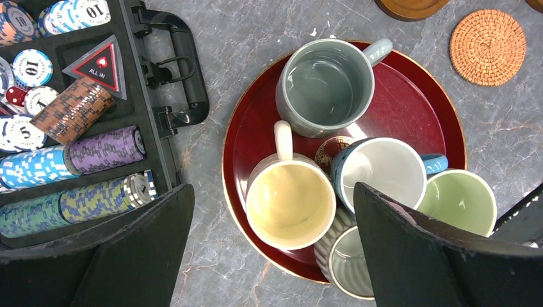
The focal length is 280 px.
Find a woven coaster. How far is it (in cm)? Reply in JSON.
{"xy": [489, 39], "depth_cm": 35.6}
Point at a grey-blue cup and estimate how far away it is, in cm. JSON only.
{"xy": [324, 89], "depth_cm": 35.3}
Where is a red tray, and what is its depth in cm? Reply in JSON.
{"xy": [410, 115], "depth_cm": 35.9}
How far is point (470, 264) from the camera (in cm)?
6.0
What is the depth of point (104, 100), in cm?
29.1
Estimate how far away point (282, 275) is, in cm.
36.9
